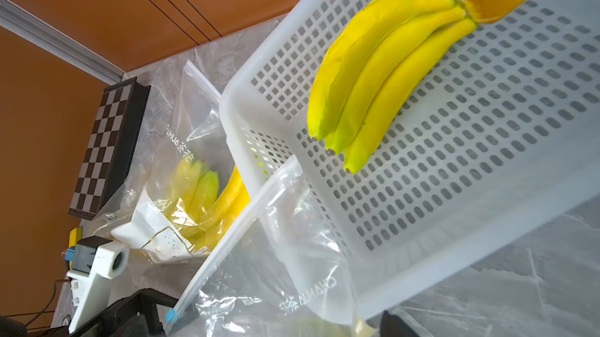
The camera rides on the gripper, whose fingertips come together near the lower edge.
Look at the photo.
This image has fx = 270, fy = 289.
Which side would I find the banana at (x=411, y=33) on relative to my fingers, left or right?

right

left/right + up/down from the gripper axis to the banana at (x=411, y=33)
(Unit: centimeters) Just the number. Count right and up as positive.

(13.5, 9.0)

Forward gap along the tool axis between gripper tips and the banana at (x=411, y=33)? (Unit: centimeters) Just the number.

21.9

